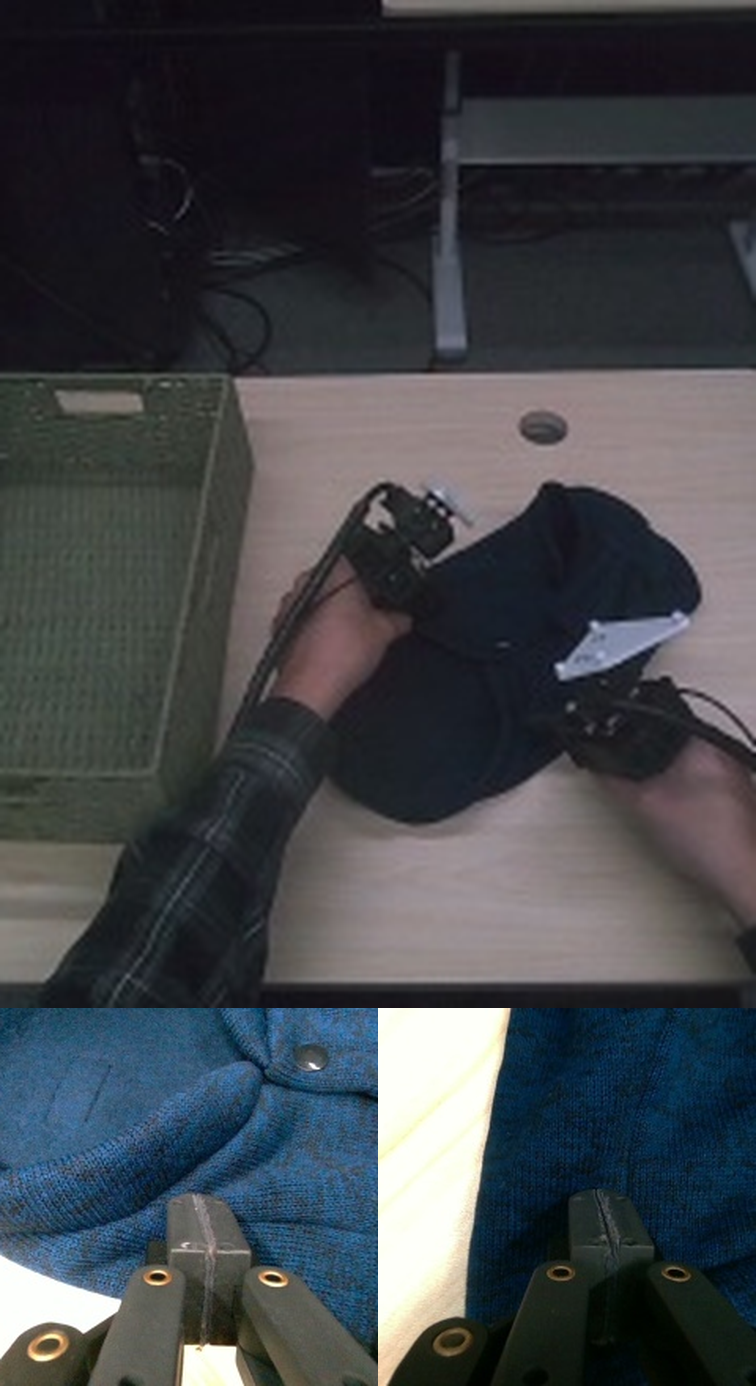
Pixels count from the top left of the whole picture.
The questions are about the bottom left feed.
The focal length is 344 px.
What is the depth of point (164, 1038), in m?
0.163
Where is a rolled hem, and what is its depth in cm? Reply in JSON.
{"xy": [87, 1187], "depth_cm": 10.1}
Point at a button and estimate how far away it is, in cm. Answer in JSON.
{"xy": [309, 1057], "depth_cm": 13.6}
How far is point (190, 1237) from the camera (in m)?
0.083
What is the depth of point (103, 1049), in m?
0.166
